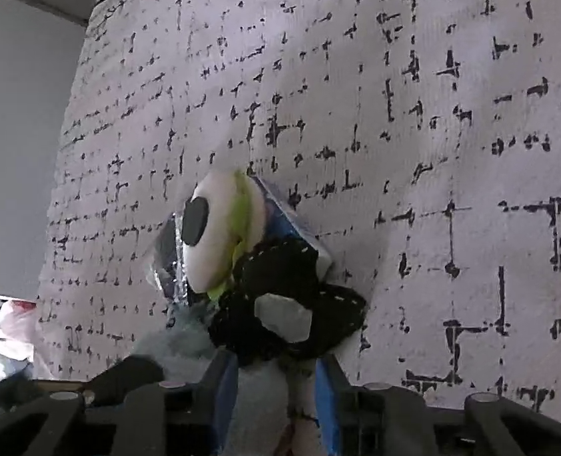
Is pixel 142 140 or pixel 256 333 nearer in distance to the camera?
pixel 256 333

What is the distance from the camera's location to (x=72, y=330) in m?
0.42

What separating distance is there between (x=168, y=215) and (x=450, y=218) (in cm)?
22.3

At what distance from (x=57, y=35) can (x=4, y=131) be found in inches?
14.25

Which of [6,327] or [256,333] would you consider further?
[6,327]

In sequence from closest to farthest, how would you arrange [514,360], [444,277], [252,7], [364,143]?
[514,360], [444,277], [364,143], [252,7]

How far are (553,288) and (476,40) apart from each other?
0.340 feet

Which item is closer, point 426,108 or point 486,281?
point 486,281

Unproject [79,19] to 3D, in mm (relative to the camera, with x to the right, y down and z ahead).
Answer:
(-650, -682, 1427)

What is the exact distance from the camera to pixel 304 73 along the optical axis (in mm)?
264

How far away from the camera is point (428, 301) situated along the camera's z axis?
0.583 feet

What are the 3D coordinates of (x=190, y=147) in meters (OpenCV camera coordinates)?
(-0.063, -0.056, 0.340)

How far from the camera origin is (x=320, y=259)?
20.7 cm

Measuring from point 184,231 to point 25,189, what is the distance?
129.2cm

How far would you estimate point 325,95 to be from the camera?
249mm

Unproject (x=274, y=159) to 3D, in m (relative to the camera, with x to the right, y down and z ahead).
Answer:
(-0.003, -0.038, 0.270)

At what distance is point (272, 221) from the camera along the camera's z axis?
23.2 cm

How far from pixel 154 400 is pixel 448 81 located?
16.7 cm

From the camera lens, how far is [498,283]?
161 mm

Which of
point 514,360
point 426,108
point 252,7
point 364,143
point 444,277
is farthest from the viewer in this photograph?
point 252,7

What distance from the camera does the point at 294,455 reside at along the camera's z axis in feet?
0.68

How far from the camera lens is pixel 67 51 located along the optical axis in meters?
1.42

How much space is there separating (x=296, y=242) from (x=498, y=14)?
0.13m
